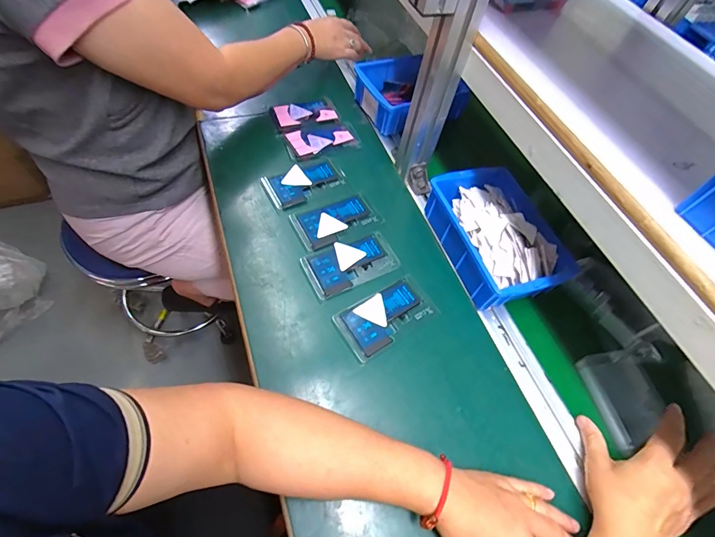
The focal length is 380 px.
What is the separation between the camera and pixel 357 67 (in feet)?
2.224

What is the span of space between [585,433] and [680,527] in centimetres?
10.2

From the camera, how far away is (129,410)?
10.56 inches

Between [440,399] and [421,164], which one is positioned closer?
[440,399]

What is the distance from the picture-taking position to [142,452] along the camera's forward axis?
26.9 cm

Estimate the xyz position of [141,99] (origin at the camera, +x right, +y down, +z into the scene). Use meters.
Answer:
(-0.307, -0.240, 0.527)

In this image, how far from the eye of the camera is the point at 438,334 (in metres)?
0.478

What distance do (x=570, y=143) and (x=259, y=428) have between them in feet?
1.308

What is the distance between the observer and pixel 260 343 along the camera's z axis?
1.484 feet

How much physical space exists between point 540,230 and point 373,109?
0.362 m

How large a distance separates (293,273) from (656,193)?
40.3 cm

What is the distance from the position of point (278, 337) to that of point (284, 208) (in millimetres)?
201

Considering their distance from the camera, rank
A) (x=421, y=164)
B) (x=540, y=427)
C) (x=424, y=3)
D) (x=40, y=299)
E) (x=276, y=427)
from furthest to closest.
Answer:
(x=40, y=299) > (x=421, y=164) > (x=540, y=427) > (x=424, y=3) > (x=276, y=427)

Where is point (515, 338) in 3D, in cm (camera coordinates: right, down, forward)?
(21.1, 9.4, 50.6)

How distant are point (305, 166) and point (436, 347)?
35.5cm

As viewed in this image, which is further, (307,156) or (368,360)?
(307,156)

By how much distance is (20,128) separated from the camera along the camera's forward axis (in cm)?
52.5

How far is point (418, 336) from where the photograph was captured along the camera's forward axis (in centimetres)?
47.3

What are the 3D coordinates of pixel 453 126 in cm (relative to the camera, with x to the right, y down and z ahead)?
(18.8, -27.8, 73.9)

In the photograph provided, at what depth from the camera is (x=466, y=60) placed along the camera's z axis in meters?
0.470

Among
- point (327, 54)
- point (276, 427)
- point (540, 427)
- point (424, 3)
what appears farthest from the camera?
point (327, 54)

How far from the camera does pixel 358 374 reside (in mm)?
448

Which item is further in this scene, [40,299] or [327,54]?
[40,299]
